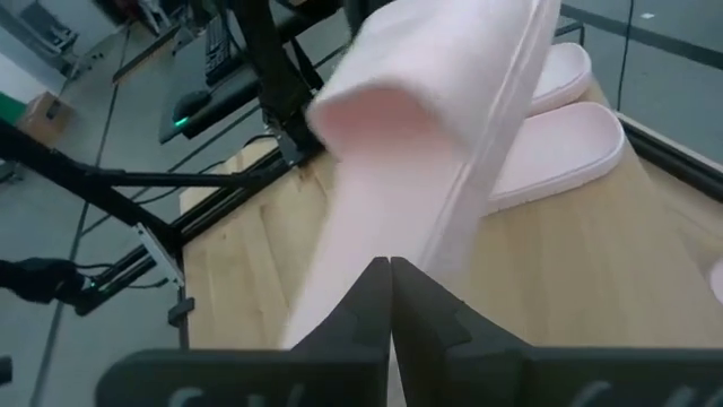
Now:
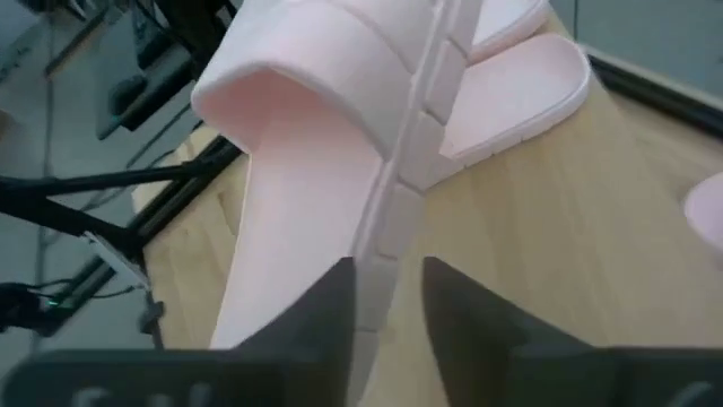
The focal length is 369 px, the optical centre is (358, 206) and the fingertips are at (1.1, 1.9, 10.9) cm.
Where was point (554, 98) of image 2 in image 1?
[587, 159]
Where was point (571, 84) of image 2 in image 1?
[604, 148]
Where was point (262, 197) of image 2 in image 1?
[348, 199]
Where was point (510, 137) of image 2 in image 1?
[543, 188]
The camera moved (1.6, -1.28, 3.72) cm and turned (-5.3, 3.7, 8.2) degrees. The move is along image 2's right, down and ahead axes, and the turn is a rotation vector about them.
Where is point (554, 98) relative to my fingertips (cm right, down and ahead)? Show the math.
Same point in image 1: (587, 159)
Lens distortion: small
With the camera's turn undone = (587, 159) rotated by (5.3, -3.7, -8.2) degrees = (548, 96)
Shift in x = 548 - 554 = -6 px, too small to triangulate
Depth by eye ≈ 27.9 cm
Right of the camera ≈ 15.0 cm
Down from the camera ≈ -8.2 cm
From the fingertips = (right, down, depth) - fingertips = (15.0, -8.2, 27.9) - (1.1, 1.9, 10.9) = (13.9, -10.1, 17.0) cm
Would closing now pinch that exact spot? no
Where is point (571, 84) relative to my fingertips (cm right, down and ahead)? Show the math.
Same point in image 1: (604, 148)
Lens distortion: small
With the camera's turn undone = (604, 148) rotated by (5.3, -3.7, -8.2) degrees = (563, 83)
Shift in x = 563 - 571 = -8 px, too small to triangulate
Depth by eye ≈ 27.7 cm
Right of the camera ≈ 16.2 cm
Down from the camera ≈ -9.3 cm
From the fingertips = (right, down, depth) - fingertips = (16.2, -9.3, 27.7) - (1.1, 1.9, 10.9) = (15.1, -11.2, 16.8) cm
Would closing now pinch that exact spot? no
